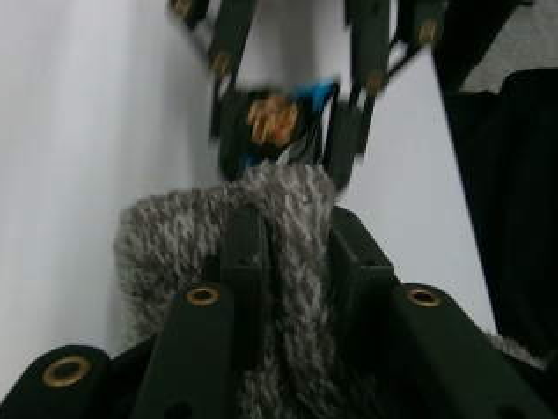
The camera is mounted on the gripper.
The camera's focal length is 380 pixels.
Is the spot at [129, 201] less than 18 inches from the camera? Reply YES or NO. YES
Report the depth value at the fuzzy grey cloth at [182, 236]. Answer in a sentence. The fuzzy grey cloth at [182, 236] lies at roughly 3.7 inches from the camera.
Estimate depth: the spot at [435, 298]. Answer in a sentence. In camera coordinates, the spot at [435, 298] has a depth of 2.9 inches.
How far off is the spot at [148, 293] from whoever took this picture? Answer in a sentence. Looking through the camera, the spot at [148, 293] is about 3.7 inches away.
The spot at [425, 330] and the spot at [161, 78]: how much farther off is the second one? Answer in a sentence. The difference in camera distance, the spot at [161, 78] minus the spot at [425, 330], is 5.7 inches.
